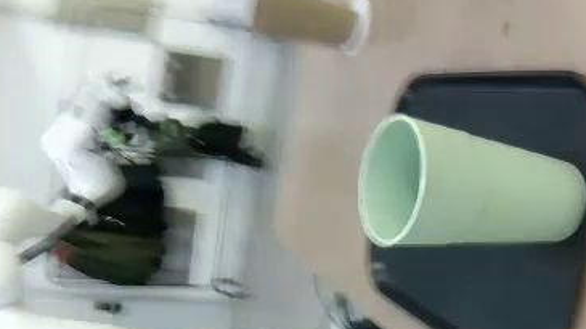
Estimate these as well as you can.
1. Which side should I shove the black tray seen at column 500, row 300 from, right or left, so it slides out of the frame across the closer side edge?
Left
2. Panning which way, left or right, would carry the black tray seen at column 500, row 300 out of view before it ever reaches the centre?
Left
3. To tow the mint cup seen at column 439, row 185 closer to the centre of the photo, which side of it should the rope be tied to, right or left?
Left
